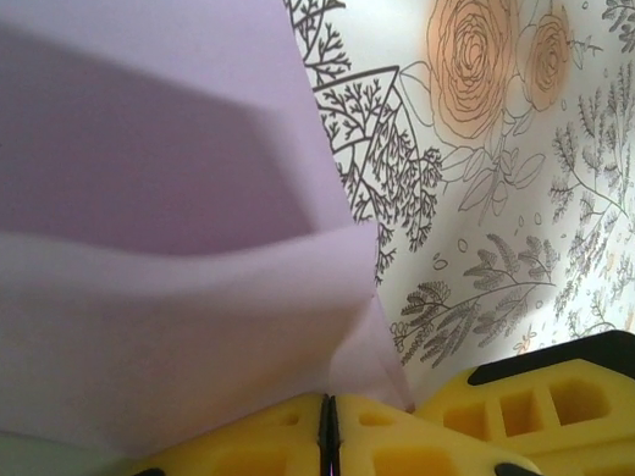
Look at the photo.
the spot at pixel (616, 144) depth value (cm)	20
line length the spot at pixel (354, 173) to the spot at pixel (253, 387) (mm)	42
